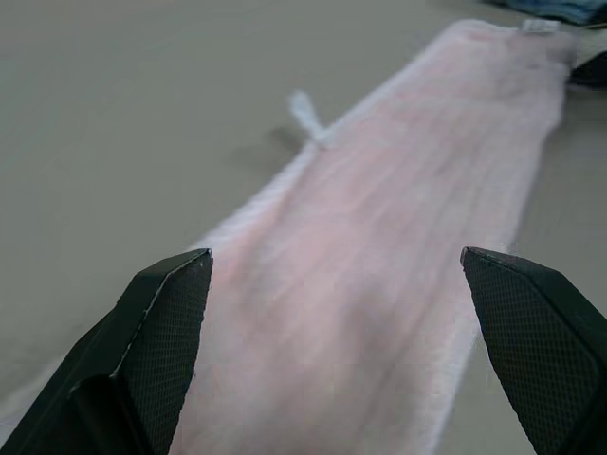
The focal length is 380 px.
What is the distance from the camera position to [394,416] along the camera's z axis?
128 mm

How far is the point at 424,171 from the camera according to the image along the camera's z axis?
0.22 meters

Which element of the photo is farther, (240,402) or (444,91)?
(444,91)

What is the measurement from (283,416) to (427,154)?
0.17 metres

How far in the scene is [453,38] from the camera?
1.164ft

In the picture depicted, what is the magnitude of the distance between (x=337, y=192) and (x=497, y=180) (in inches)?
3.90

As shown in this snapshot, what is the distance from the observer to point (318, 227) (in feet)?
0.59

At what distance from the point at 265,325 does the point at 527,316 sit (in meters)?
0.10

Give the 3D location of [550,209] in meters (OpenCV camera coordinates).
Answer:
(0.134, -0.011, 0.201)

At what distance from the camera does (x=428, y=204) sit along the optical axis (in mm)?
200

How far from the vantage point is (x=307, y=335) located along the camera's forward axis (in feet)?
0.48

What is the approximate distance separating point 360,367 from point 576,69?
311 millimetres

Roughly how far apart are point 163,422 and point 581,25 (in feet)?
1.65

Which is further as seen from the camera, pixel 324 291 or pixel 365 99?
pixel 365 99

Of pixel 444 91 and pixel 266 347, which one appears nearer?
pixel 266 347

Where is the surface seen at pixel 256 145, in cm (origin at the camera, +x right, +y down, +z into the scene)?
(-3.0, -5.4, 24.0)

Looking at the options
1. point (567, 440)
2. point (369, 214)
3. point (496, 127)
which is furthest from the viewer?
point (496, 127)

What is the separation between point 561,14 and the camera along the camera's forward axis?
384mm

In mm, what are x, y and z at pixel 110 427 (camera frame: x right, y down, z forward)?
(-30, 31, 58)

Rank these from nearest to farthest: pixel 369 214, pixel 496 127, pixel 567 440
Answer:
pixel 567 440, pixel 369 214, pixel 496 127

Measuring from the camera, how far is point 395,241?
0.586 feet

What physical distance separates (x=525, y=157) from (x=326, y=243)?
150mm

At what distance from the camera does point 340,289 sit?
0.521ft
